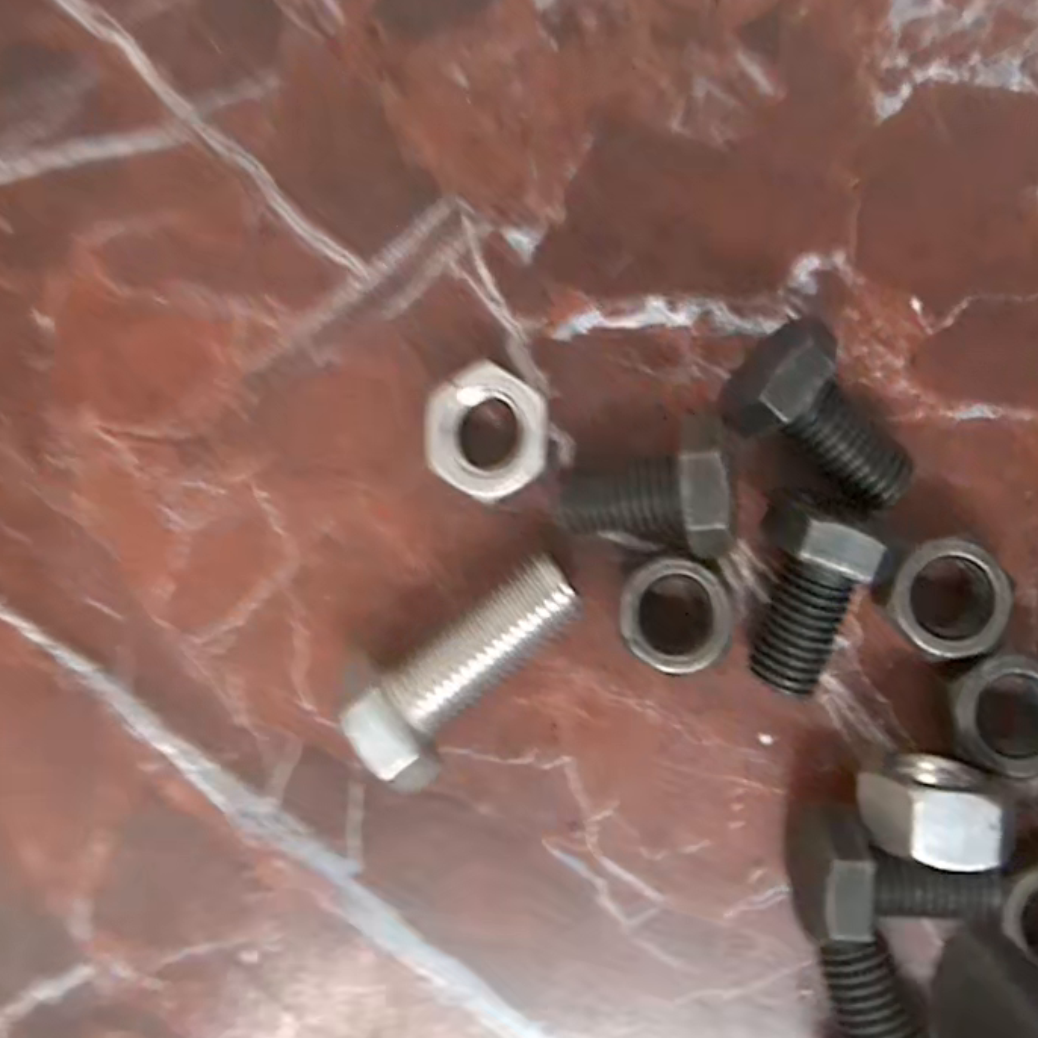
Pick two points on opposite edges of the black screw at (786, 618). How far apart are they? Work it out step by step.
Physical size ≈ 3.3 cm
Opposite edges: (757, 676), (837, 517)
Size in pixels = √((837 − 757)² + (676 − 517)²) = 178 px
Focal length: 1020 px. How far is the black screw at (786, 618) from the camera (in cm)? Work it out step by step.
Distance from the camera = focal length × physical size ÷ size in pixels = 1020 × 3.3 ÷ 178 = 18.9 cm
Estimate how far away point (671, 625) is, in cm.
20.2
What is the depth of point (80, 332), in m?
0.229
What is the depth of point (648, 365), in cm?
20.8
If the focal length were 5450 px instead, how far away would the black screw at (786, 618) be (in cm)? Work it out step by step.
Distance from the camera = focal length × physical size ÷ size in pixels = 5450 × 3.3 ÷ 178 = 101.0 cm
